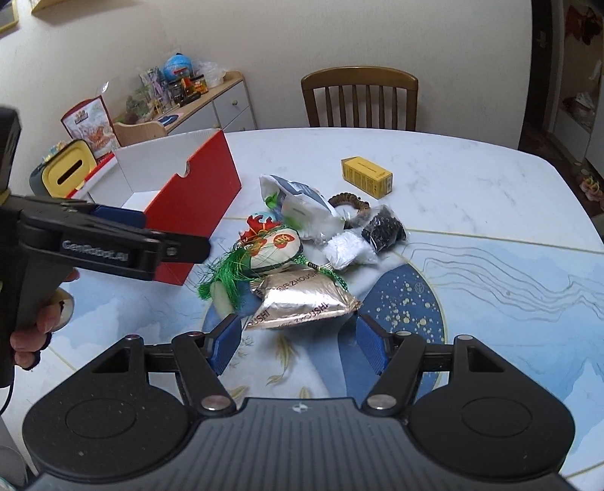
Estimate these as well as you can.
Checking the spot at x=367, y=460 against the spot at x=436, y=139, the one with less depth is the spot at x=367, y=460.
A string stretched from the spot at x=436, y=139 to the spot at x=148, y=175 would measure 56.5 centimeters.
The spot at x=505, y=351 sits 20.3 centimeters from the camera.
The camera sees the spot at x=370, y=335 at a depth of 10.8 centimeters.
